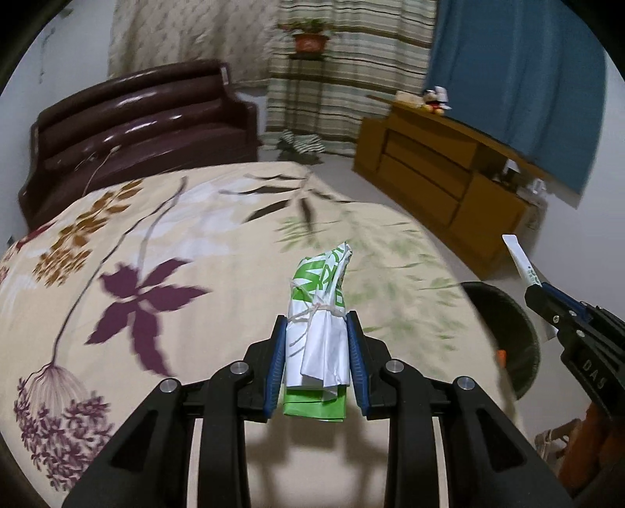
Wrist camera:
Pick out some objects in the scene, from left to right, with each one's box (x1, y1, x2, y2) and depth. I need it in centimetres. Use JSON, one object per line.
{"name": "black plant stand", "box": [278, 53, 326, 165], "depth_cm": 157.1}
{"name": "striped cloth", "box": [278, 130, 325, 154], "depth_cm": 179.8}
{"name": "wooden cabinet", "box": [354, 102, 544, 278], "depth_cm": 119.4}
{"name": "small toy figurine", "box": [421, 86, 451, 116], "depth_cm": 115.0}

